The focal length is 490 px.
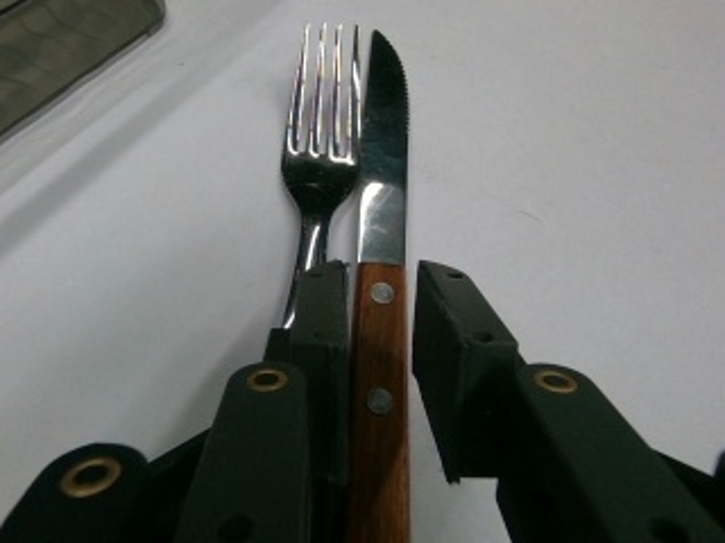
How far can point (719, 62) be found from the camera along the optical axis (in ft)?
0.67

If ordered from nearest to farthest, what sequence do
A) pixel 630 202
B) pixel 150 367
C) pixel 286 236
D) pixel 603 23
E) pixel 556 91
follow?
pixel 150 367
pixel 286 236
pixel 630 202
pixel 556 91
pixel 603 23

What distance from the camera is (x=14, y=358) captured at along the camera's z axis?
115 millimetres

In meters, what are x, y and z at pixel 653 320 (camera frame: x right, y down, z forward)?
(0.082, 0.014, 0.142)

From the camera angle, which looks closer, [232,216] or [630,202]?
[232,216]

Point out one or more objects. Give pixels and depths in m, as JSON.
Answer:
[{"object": "steel fork", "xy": [318, 145], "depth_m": 0.155}, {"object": "wooden-handled knife", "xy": [379, 204], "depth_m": 0.143}]

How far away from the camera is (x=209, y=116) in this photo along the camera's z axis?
159 mm

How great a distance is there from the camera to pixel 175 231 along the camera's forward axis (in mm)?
137

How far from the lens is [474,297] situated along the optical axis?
3.43 inches

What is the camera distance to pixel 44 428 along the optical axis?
108mm

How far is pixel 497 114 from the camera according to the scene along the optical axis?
0.574 feet

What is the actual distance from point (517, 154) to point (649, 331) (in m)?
0.07

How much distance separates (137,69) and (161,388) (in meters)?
0.12

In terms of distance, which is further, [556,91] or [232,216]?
[556,91]

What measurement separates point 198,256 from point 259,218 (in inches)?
0.82

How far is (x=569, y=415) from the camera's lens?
0.206ft

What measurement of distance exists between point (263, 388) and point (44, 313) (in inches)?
3.43

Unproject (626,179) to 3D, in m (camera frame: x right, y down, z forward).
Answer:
(0.087, -0.030, 0.167)
